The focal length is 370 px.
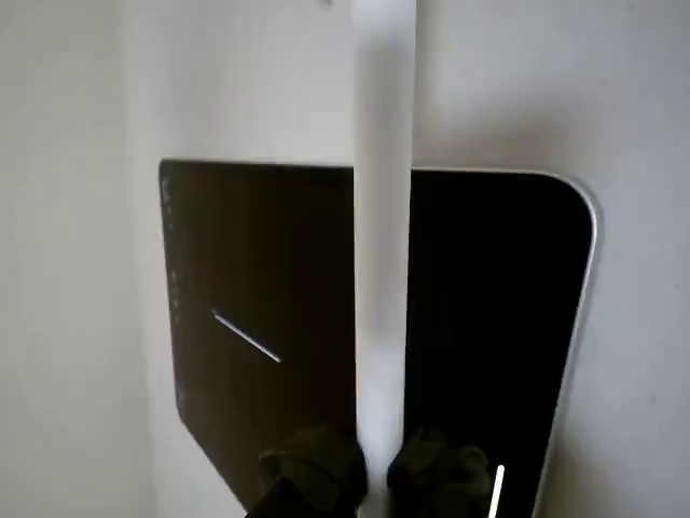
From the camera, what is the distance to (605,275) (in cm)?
6.9

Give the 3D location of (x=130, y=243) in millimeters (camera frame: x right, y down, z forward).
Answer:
(-195, -43, 398)

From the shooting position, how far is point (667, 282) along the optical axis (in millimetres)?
62

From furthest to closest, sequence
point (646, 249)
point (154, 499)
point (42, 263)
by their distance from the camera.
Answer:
1. point (154, 499)
2. point (42, 263)
3. point (646, 249)

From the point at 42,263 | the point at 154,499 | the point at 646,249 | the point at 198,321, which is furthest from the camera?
the point at 154,499

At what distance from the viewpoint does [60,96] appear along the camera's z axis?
0.337 meters

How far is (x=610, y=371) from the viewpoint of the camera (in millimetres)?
70

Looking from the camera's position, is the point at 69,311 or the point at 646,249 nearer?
the point at 646,249

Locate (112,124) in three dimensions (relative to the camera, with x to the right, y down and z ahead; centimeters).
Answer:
(-19.6, -15.4, 36.4)

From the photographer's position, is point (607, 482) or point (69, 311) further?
point (69, 311)

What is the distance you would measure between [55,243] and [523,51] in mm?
412

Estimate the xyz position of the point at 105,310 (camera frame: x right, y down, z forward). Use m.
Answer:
(-0.227, 0.029, 0.406)

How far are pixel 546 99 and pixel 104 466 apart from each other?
549 mm

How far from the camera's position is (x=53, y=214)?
358mm

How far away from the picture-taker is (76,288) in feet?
1.265

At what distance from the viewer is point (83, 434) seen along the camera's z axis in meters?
0.430

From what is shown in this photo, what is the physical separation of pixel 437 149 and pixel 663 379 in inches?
2.53

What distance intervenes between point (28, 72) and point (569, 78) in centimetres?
41.0

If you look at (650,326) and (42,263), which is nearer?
(650,326)

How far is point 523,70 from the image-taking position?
0.075 m

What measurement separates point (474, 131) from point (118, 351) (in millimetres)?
442

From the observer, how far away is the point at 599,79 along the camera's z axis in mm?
66

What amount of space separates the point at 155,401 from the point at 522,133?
0.462 metres
